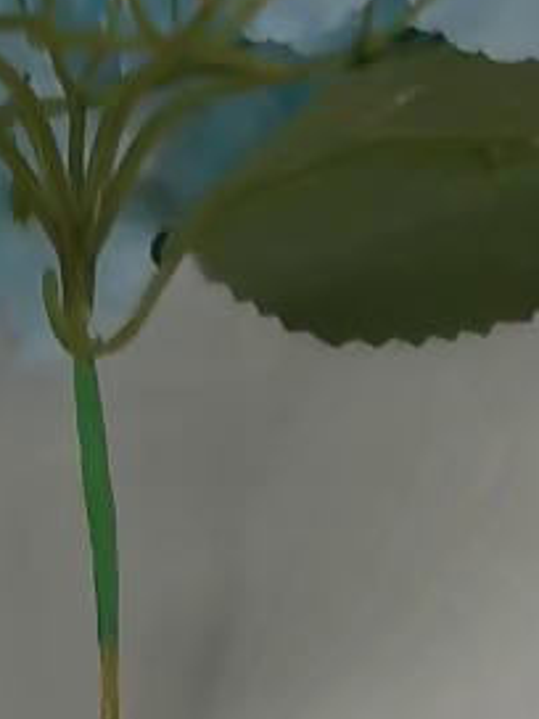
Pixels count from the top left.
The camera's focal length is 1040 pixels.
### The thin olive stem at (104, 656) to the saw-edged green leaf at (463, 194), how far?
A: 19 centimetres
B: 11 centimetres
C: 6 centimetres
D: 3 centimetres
B

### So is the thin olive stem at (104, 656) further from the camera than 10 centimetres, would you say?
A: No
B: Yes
B

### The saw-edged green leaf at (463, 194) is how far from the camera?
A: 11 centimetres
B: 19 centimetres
B

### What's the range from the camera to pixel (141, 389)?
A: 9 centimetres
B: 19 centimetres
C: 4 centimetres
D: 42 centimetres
B

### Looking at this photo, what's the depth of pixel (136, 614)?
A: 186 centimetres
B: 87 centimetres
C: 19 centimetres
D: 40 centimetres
C

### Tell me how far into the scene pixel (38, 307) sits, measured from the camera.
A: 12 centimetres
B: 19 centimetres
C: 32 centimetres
B

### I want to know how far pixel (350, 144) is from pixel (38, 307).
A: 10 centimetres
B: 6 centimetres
B

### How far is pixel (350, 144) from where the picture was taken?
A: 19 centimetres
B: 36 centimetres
A

